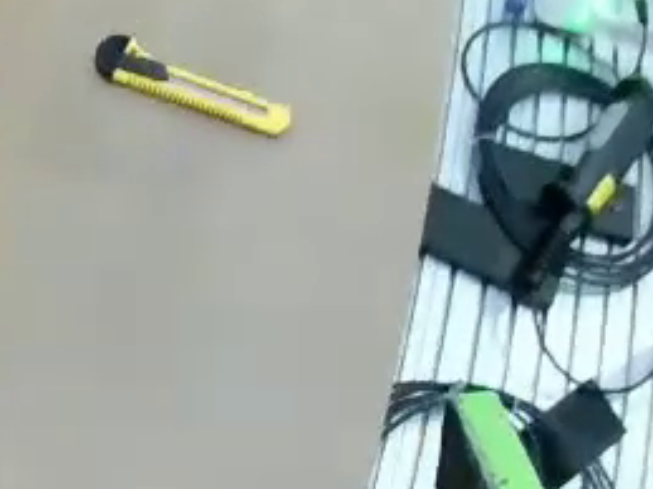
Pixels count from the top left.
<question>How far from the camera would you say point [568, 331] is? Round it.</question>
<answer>78 cm.</answer>
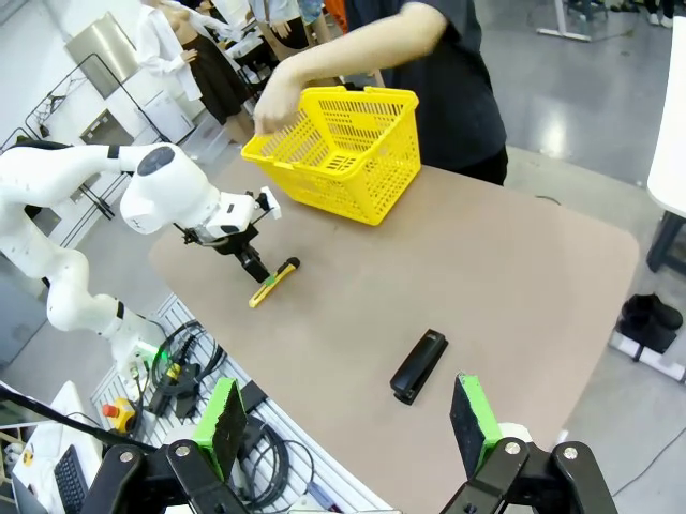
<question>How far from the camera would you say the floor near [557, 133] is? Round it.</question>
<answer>200 cm.</answer>
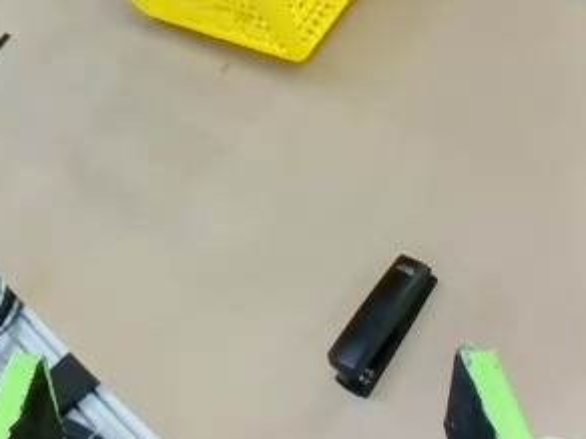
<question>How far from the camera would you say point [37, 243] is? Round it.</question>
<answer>80 cm.</answer>
